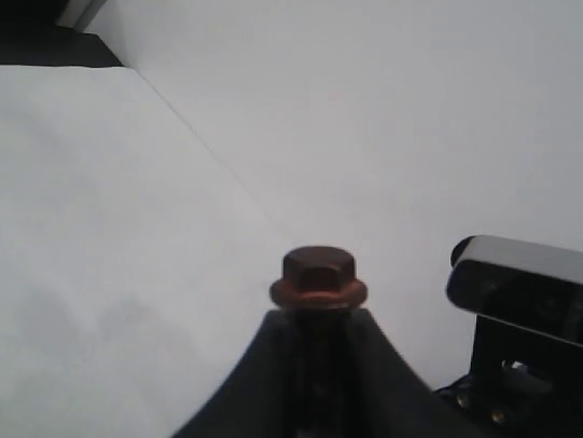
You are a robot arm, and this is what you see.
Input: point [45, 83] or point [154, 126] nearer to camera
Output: Point [45, 83]
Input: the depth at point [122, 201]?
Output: 0.537m
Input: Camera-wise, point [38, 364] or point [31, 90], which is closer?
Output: Point [38, 364]
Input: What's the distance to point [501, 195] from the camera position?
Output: 0.572m
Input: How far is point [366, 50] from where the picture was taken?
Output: 0.583m
